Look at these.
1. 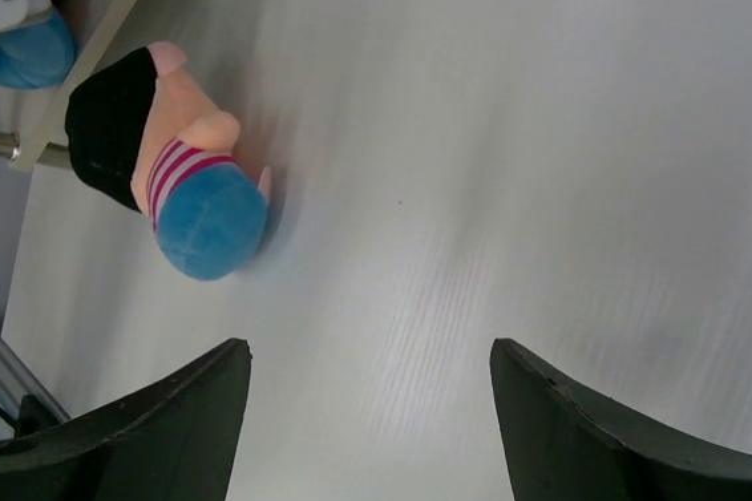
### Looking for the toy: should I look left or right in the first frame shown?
Left

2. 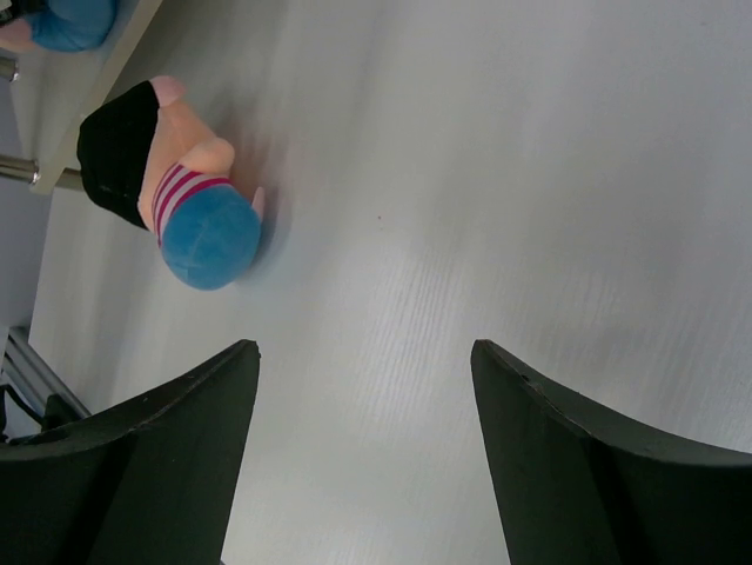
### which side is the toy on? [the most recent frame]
Left

